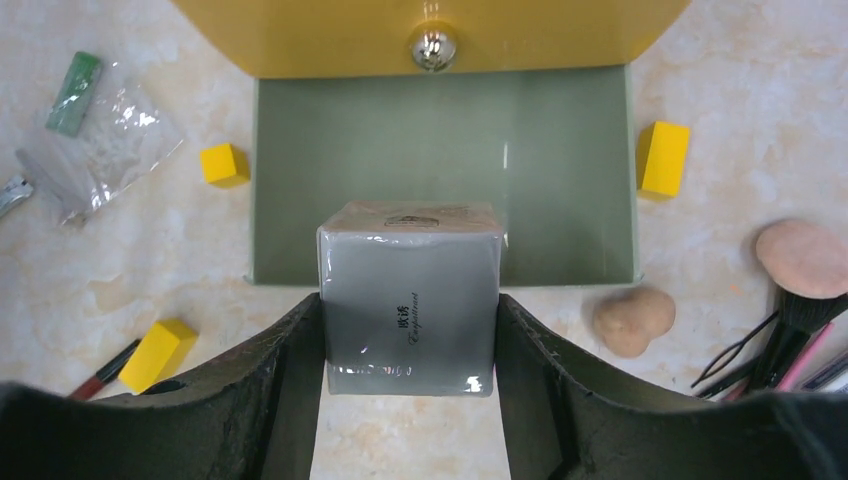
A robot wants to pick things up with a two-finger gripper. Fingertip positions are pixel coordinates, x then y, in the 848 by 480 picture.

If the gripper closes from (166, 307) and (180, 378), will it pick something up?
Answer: Yes

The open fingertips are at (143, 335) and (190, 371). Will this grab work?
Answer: Yes

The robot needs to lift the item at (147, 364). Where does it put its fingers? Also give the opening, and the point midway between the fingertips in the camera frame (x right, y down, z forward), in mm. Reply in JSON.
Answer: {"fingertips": [[136, 329], [197, 378]], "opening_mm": 62, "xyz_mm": [-198, 85, 329]}

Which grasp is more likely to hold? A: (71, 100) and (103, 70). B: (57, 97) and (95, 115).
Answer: B

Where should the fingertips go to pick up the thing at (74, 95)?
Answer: [[53, 144], [99, 47]]

